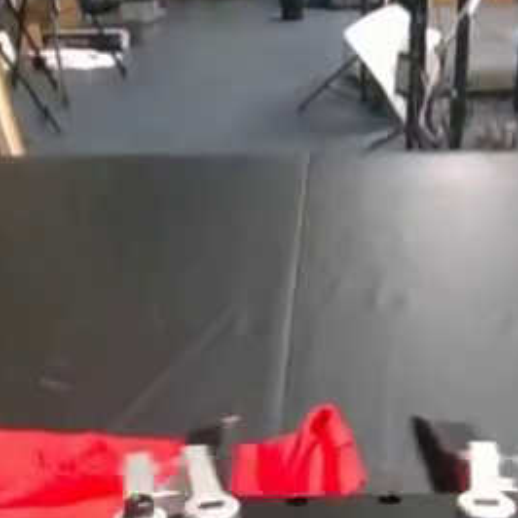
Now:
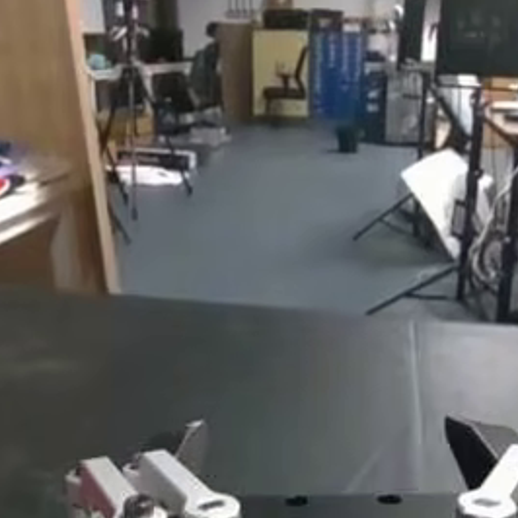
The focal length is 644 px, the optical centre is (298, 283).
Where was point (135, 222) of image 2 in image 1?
[66, 111]
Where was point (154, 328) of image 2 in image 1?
[1, 189]
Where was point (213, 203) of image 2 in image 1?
[148, 83]
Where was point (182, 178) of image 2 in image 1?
[114, 59]
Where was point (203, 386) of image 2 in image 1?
[46, 247]
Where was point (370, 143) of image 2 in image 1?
[316, 8]
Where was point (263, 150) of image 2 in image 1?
[201, 23]
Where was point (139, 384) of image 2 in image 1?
out of view
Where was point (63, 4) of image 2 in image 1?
out of view
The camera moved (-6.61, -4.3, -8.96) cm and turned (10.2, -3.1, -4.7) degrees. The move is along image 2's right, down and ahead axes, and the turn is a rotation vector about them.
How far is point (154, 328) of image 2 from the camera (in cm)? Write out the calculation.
Same point in image 1: (1, 189)
Lens distortion: small
Without the rotation = (1, 189) rotated by (-10.2, 3.1, 4.7) degrees = (49, 283)
Shift in x = 49 − 154 = -105 px
Pixels from centre = 49 − 298 = -249 px
Depth = (focal length × move right − pixels from centre × move ahead) ÷ shift = (644 × (-6.61) − (-249) × (-8.96)) ÷ (-105) = (-4256.84 − 2231.04) ÷ (-105) = -6487.88 ÷ (-105) = 61.8 cm
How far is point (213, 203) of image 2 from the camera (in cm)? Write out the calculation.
Same point in image 1: (148, 83)
Lens distortion: small
Without the rotation = (148, 83) rotated by (-10.2, 3.1, 4.7) degrees = (201, 195)
Shift in x = 201 − 213 = -12 px
Pixels from centre = 201 − 298 = -97 px
Depth = (focal length × move right − pixels from centre × move ahead) ÷ shift = (644 × (-6.61) − (-97) × (-8.96)) ÷ (-12) = (-4256.84 − 869.12) ÷ (-12) = -5125.96 ÷ (-12) = 427.2 cm
